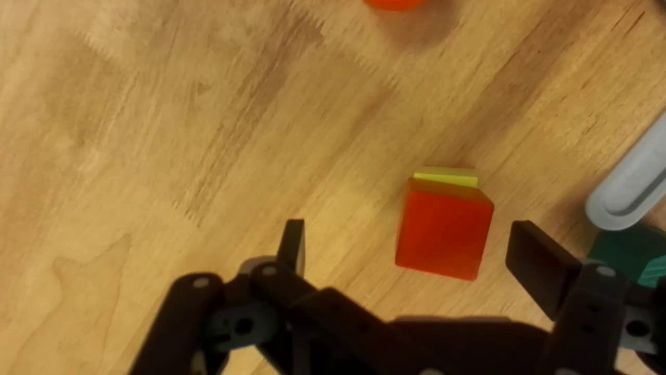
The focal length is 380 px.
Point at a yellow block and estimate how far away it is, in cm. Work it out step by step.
Location: (456, 176)
Edge pixels: (417, 170), (477, 179)
Apparent span = √((477 − 417)² + (179 − 170)²) = 61 px
Actual span ≈ 2.8 cm
Depth = focal length × actual span ÷ apparent span = 380 × 2.8 ÷ 61 = 17.4 cm
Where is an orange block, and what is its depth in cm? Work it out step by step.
Location: (447, 215)
Edge pixels: (402, 220), (486, 237)
Apparent span = √((486 − 402)² + (237 − 220)²) = 86 px
Actual span ≈ 3.3 cm
Depth = focal length × actual span ÷ apparent span = 380 × 3.3 ÷ 86 = 14.6 cm
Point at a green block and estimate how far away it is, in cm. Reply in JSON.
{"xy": [630, 249], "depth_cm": 16.9}
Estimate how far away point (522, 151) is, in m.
0.19
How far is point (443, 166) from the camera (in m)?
0.20
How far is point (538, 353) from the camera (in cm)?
8.3
